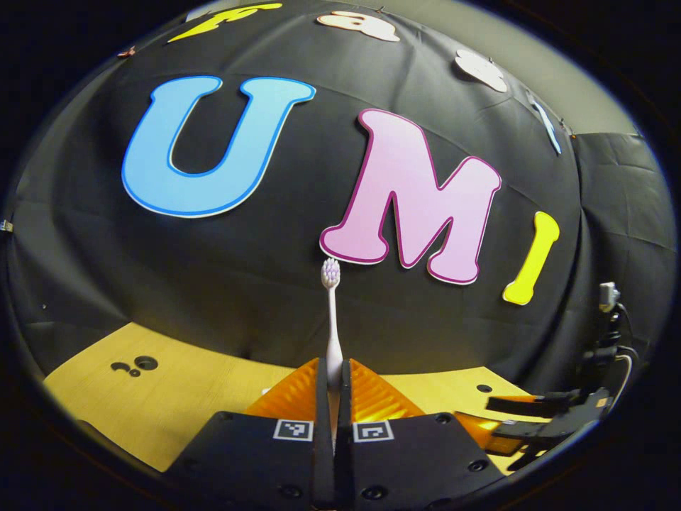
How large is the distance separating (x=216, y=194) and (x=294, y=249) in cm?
15.6

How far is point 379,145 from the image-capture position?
12.80 inches

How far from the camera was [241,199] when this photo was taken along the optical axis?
304 millimetres

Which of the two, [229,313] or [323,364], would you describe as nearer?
[323,364]

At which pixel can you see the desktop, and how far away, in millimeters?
(181, 398), 234 millimeters

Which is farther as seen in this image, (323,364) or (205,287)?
(205,287)

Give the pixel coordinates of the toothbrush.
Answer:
(330,312)

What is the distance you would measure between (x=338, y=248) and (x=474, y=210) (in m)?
0.29

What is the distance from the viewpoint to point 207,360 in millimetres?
374

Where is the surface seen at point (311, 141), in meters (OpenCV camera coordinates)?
(-0.044, -0.198, 0.306)

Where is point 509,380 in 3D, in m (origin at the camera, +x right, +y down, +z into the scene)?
(0.553, 0.451, 0.472)

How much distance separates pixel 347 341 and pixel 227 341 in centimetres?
24.3

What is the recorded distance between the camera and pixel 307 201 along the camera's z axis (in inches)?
12.97

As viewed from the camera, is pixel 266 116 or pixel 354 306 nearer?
pixel 266 116

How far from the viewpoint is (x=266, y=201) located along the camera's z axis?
0.32 metres

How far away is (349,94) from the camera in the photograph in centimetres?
29.7

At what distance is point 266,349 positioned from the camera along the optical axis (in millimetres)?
400

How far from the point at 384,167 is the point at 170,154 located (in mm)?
348

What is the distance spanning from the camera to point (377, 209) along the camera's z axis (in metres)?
0.35
